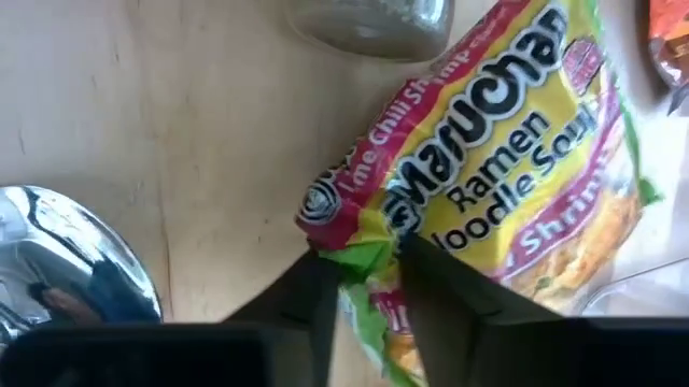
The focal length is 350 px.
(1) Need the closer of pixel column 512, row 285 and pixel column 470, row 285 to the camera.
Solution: pixel column 470, row 285
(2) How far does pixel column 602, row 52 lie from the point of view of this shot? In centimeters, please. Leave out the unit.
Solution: 10.1
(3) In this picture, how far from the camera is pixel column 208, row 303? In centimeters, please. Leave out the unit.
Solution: 12.0
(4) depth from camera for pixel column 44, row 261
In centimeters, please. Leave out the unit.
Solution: 9.0
